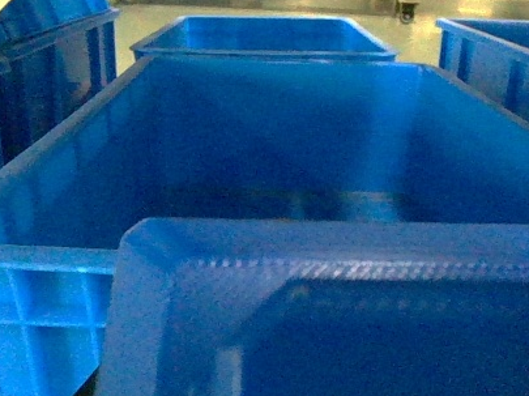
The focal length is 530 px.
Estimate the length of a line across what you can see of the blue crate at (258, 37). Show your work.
Real size ~ 31.6 cm
Opposite edges: (147, 37), (376, 39)
Apparent size = sqrt((376 - 147)**2 + (39 - 37)**2) = 229 px
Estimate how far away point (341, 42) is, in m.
0.967
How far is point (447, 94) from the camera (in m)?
0.500
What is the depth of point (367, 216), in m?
0.572
